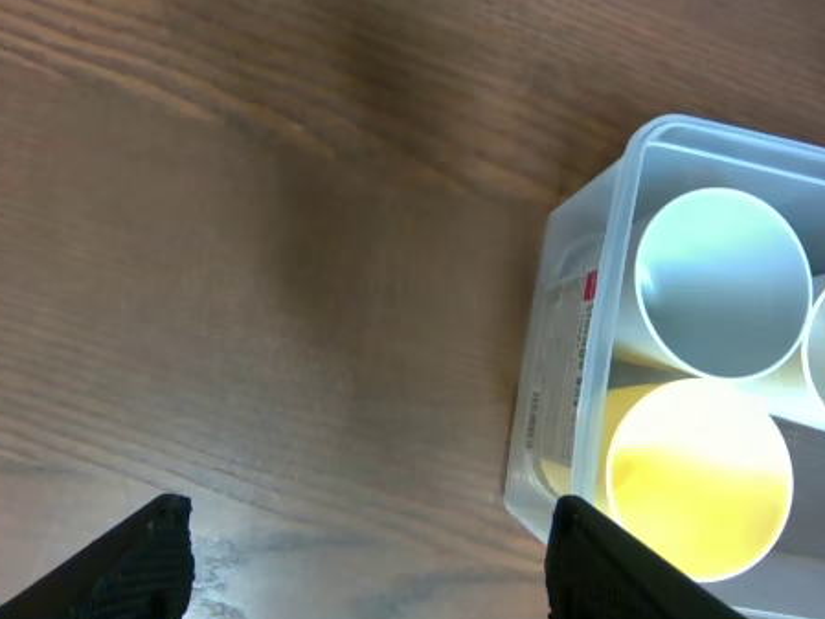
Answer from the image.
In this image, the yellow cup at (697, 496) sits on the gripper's right.
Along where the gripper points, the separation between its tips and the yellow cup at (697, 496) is 11.2 cm.
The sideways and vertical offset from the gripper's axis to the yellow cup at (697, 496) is 13.7 cm to the right and 9.8 cm down.
